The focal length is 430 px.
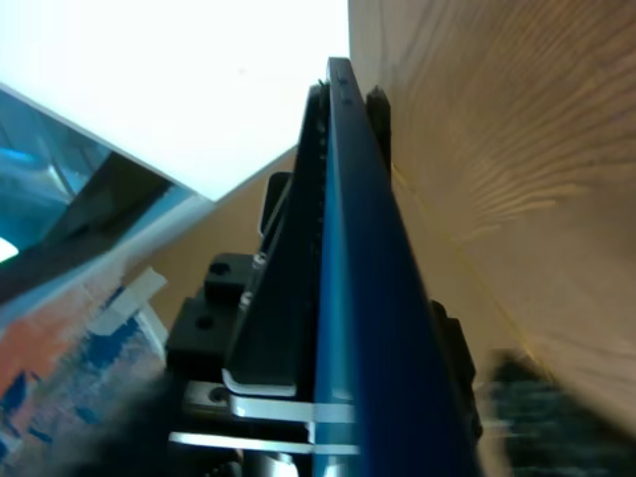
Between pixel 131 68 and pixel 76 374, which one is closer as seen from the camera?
pixel 131 68

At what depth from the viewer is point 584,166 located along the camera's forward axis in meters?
0.333

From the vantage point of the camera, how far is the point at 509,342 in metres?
0.823

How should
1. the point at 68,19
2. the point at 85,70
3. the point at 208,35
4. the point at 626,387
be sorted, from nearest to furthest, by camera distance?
the point at 68,19, the point at 85,70, the point at 208,35, the point at 626,387

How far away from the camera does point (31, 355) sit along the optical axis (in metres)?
0.890

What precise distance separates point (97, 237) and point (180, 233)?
182 millimetres

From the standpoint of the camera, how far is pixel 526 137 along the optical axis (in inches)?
14.96

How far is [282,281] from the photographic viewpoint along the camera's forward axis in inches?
4.28

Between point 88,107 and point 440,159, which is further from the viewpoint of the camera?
point 440,159

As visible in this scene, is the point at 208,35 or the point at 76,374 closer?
the point at 208,35

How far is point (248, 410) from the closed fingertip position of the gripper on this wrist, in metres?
0.033

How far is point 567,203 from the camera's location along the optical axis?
38.7cm

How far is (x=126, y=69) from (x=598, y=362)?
67.2cm

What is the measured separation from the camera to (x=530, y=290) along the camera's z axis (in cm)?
61.8

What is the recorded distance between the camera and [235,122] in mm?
669

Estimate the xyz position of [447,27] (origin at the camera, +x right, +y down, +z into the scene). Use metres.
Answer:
(0.116, -0.190, 0.382)

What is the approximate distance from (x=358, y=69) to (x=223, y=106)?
227 millimetres

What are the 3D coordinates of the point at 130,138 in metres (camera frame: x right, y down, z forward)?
(-0.245, -0.131, 0.560)

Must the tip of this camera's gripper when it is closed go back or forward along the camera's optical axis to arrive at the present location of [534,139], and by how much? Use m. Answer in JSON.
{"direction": "forward", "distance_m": 0.276}

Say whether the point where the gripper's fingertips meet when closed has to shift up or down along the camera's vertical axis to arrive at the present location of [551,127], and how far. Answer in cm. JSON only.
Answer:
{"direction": "up", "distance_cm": 12.2}

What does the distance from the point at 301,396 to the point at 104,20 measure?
0.411 metres

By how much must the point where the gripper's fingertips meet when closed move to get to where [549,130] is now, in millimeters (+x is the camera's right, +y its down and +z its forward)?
(187, -122, 249)

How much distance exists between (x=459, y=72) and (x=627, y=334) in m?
0.319

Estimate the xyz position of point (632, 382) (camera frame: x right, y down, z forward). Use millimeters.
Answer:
(370, 169, 501)

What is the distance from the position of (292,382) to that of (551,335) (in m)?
0.659

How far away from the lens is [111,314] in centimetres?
88.2

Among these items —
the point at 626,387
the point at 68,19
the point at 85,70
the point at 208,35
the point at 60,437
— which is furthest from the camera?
the point at 60,437
